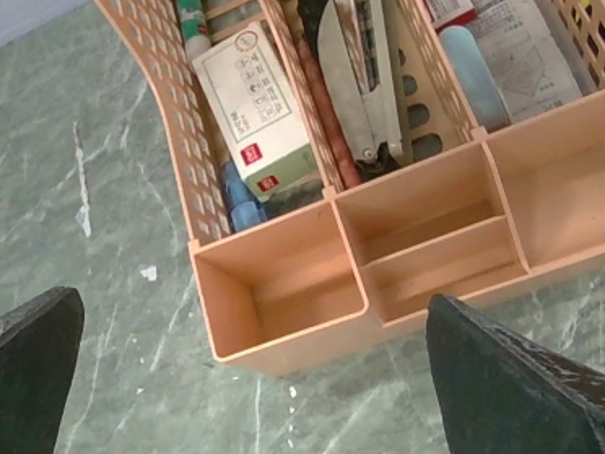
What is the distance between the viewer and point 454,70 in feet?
1.21

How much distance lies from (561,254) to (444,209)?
0.07m

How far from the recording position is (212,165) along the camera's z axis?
1.439 ft

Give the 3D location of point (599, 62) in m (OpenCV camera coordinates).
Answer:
(0.163, -0.090, 0.360)

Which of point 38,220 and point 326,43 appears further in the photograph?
point 38,220

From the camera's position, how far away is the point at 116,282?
45.7 cm

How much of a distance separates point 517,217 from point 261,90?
179 millimetres

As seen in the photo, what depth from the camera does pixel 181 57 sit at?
466 mm

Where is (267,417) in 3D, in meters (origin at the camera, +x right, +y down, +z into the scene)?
(-0.022, 0.118, 0.396)

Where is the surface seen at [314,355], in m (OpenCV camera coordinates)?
(0.007, 0.074, 0.367)

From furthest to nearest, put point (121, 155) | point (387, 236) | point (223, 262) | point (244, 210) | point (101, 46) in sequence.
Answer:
1. point (101, 46)
2. point (121, 155)
3. point (244, 210)
4. point (387, 236)
5. point (223, 262)

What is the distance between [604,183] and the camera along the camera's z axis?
0.36 metres

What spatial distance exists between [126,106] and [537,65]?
0.30m

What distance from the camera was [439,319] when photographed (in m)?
0.14

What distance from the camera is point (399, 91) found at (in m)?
0.41

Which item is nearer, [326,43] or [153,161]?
[326,43]

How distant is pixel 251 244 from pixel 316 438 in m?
0.13

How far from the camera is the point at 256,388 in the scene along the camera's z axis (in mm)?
403

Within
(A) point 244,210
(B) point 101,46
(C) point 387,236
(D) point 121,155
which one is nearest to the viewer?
(C) point 387,236

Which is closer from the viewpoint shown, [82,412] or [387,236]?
[387,236]

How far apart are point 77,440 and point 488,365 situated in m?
0.39

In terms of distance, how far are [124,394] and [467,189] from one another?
0.857 feet

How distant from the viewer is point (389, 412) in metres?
0.38
